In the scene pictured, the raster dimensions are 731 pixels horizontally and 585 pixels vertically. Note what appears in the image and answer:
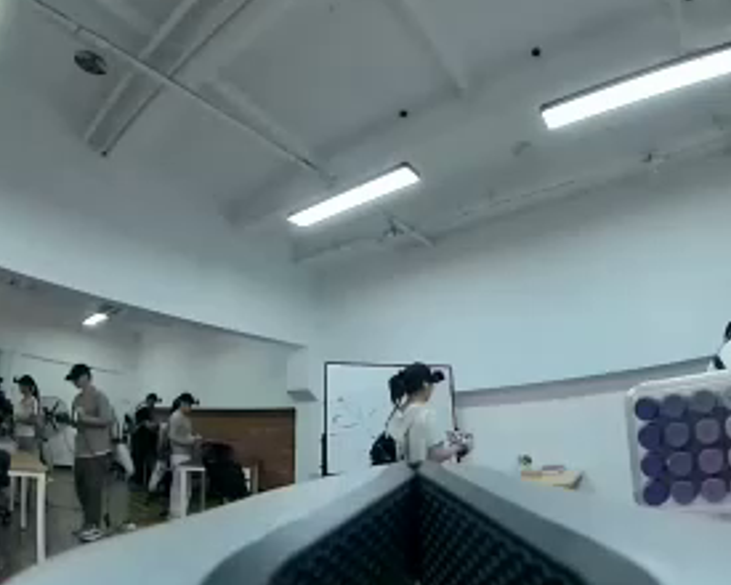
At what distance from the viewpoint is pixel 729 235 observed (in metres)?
2.334

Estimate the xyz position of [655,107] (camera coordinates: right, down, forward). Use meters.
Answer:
(2.148, -1.381, 2.378)

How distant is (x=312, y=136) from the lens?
3157 mm

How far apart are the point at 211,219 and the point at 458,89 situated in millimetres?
2700

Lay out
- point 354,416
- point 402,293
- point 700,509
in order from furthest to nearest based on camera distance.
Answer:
point 402,293, point 354,416, point 700,509

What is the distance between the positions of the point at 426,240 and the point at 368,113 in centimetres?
145.8

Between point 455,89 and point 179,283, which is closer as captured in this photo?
point 455,89

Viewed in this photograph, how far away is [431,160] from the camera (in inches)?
127.19

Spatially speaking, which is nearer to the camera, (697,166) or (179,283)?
(697,166)

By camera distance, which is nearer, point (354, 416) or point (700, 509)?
point (700, 509)

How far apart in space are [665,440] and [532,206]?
11.849ft

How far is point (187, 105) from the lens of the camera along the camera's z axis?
9.143ft

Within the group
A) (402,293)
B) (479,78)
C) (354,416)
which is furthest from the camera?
(402,293)

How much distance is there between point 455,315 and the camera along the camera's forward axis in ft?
12.229

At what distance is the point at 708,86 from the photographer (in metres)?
2.018

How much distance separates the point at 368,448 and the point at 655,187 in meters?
3.195

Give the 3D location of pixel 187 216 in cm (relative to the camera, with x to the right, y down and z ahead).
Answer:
(-174.5, -72.7, 373.9)

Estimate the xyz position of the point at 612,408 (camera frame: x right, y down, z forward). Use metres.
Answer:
(1.914, 0.929, 2.746)

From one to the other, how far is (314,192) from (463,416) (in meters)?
2.447

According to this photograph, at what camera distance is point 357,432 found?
3119 millimetres

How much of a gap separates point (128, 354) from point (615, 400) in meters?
7.051

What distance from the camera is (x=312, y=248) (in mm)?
4591

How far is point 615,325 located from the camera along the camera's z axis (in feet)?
9.200
